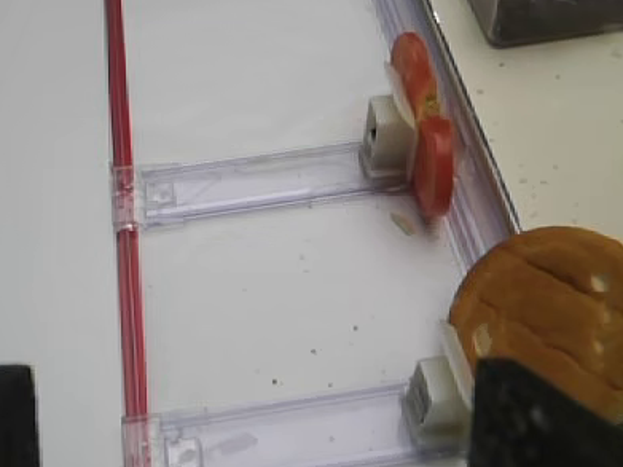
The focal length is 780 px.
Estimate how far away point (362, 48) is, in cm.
46.2
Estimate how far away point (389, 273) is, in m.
0.377
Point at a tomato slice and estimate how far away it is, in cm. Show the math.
Position in the image: (435, 160)
Endpoints: (433, 115), (433, 217)
Span in pixels = 217 - 115 = 102 px
Actual span ≈ 4.7 cm
Depth = focal length * actual span / span in pixels = 780 * 4.7 / 102 = 35.9 cm
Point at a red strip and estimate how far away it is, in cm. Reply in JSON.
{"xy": [128, 249], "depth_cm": 39.2}
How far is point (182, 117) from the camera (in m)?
0.439
